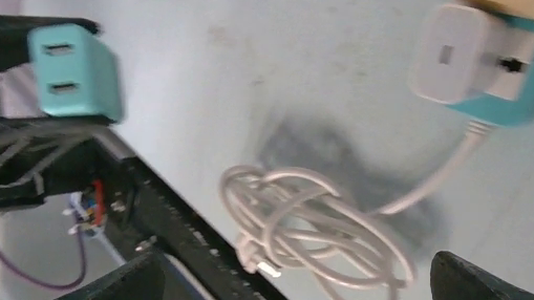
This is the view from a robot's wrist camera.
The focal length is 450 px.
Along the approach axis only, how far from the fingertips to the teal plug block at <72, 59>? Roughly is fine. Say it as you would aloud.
four inches

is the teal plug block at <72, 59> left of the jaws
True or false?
true

